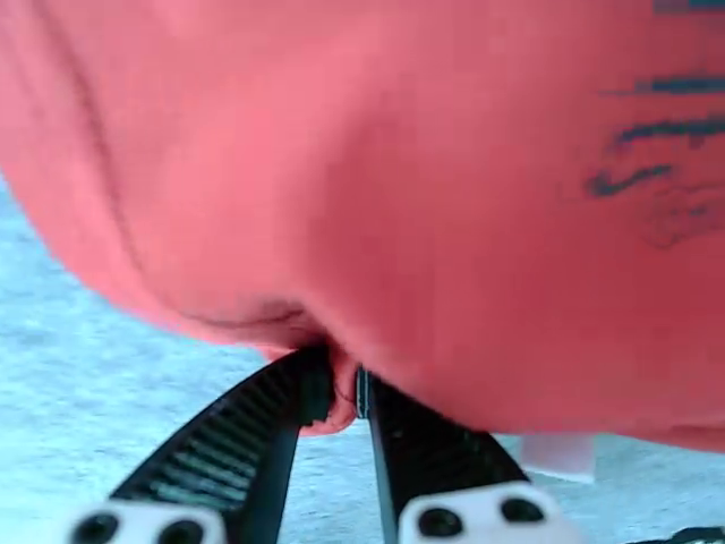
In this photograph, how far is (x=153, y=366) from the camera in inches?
4.33

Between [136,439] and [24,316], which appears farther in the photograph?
[136,439]

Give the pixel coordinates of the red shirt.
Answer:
(375, 194)

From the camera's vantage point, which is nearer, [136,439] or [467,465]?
[467,465]

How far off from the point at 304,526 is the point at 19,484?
0.359 feet

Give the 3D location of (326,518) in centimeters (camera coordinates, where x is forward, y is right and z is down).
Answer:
(20.6, -0.9, 10.0)

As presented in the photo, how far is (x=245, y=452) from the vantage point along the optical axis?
0.294ft

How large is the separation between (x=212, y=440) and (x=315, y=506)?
0.384 feet

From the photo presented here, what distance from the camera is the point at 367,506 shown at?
18.8cm

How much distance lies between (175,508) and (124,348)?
0.040 meters

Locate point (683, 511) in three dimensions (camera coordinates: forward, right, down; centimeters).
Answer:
(17.4, 11.4, 8.3)

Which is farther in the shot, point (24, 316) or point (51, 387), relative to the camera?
point (51, 387)

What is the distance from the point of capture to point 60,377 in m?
0.117

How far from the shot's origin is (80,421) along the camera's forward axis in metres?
0.137

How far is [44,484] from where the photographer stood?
0.187 m

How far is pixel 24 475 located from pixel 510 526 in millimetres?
176

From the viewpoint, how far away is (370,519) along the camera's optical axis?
201 millimetres

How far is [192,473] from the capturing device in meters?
0.086
